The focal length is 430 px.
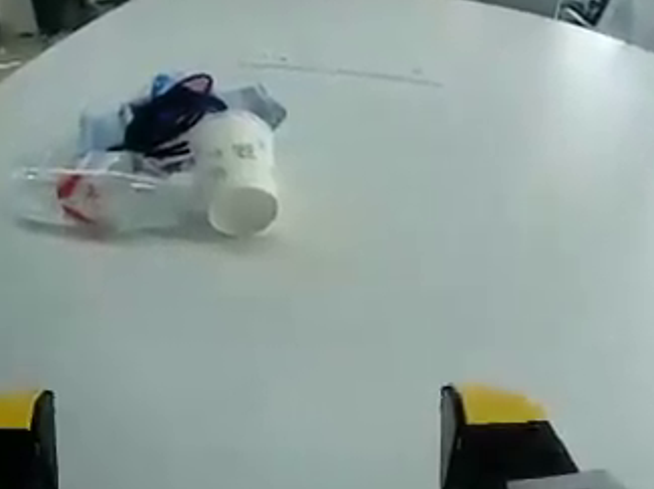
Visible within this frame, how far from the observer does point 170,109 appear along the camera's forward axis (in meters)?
0.38

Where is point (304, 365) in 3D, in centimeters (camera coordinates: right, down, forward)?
(-1.2, 7.3, 25.0)

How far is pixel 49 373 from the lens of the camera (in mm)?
223

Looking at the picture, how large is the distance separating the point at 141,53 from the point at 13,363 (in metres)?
0.56

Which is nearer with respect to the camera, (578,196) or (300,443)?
(300,443)

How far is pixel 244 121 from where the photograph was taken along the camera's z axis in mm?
329

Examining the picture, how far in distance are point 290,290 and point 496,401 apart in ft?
0.65

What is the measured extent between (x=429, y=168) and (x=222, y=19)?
0.57m

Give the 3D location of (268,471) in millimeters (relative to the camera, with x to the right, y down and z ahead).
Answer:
(-26, 121, 202)

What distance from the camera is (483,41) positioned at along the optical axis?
0.70 m

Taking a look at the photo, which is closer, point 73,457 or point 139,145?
point 73,457

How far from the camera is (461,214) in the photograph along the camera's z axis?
354mm

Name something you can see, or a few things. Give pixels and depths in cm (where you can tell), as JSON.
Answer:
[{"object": "clear bottle", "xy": [97, 192]}, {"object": "paper cup", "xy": [242, 172], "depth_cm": 29.8}]

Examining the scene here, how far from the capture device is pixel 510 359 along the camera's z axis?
25.8 centimetres

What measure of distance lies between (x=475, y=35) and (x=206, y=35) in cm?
51.2

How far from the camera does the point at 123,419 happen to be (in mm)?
211

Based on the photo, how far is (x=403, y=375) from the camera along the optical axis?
0.815ft

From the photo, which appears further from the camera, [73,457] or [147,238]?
[147,238]
